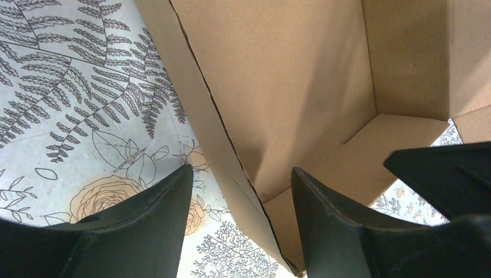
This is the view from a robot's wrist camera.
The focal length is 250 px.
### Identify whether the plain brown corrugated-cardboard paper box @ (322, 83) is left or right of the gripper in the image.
right

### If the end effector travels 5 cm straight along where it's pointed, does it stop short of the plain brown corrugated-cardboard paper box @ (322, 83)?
yes

